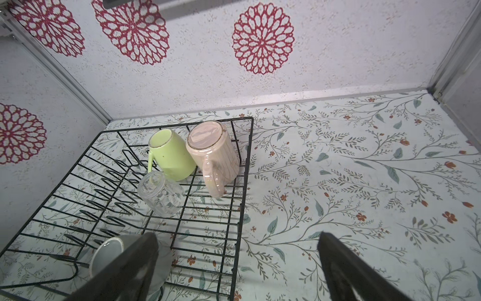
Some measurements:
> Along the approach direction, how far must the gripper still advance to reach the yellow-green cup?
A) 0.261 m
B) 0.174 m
A
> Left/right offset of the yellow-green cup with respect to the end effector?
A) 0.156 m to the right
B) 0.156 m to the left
B
